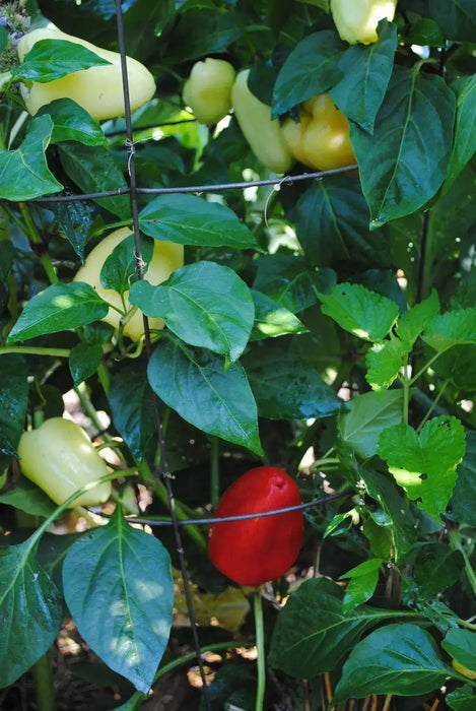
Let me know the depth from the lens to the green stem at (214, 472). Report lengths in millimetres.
1058 mm
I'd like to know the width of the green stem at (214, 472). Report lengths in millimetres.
8 mm
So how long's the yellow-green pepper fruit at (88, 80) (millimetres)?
95 mm
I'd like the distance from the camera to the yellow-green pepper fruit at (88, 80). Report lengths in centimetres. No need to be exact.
85 cm
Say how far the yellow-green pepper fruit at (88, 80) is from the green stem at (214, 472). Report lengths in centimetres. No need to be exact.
37 cm
